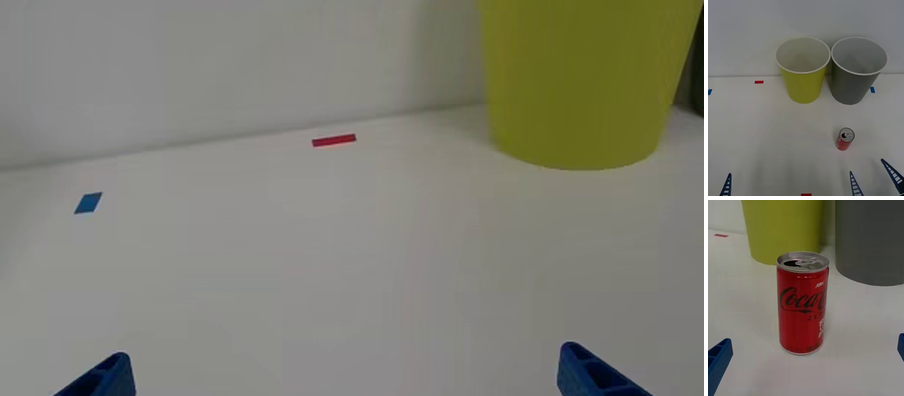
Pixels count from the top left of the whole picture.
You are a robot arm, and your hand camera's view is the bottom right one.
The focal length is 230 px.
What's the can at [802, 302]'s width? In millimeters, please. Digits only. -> 49
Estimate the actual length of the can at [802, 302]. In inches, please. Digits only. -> 4.4
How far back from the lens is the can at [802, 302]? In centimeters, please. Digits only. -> 21.7
